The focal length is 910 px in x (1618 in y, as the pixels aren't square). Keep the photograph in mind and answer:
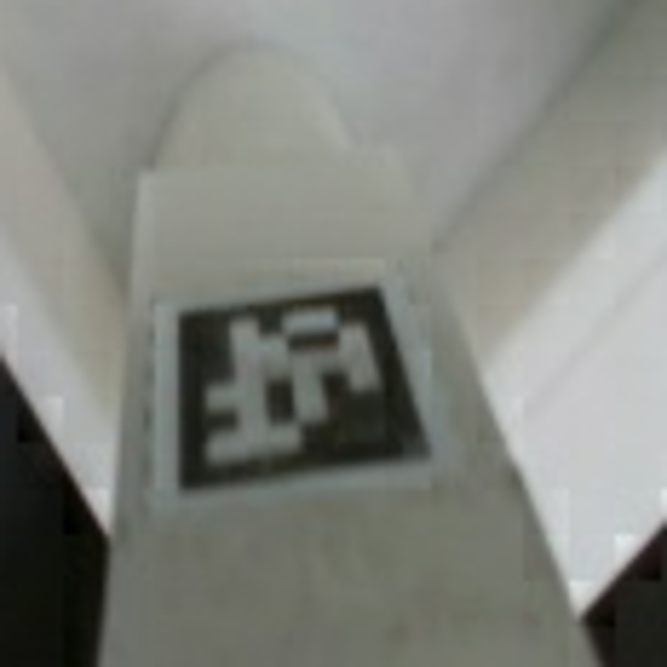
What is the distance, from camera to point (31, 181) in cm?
12.0

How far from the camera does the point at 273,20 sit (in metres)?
0.131

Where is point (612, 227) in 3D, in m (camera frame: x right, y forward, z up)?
(0.035, 0.118, 0.008)

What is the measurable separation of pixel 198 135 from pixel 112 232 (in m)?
0.020

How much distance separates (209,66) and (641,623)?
0.096m

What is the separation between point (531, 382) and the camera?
122mm

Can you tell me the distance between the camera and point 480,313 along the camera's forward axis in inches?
4.97

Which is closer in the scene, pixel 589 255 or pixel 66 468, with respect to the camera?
pixel 589 255

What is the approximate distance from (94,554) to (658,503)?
3.40 inches

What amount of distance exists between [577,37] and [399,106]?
2.7 cm

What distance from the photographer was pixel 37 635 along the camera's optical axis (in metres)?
0.150

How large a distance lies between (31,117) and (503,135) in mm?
70

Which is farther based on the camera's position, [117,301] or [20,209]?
[117,301]

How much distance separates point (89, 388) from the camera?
111 millimetres

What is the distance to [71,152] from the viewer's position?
13.1 cm

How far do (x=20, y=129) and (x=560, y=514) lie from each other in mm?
81

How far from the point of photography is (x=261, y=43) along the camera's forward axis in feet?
0.432

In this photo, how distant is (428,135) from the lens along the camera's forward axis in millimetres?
139

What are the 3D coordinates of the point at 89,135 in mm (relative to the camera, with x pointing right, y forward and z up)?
(-36, 131, 16)

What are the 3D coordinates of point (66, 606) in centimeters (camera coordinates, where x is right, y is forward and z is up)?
(-4.5, 14.9, -2.6)
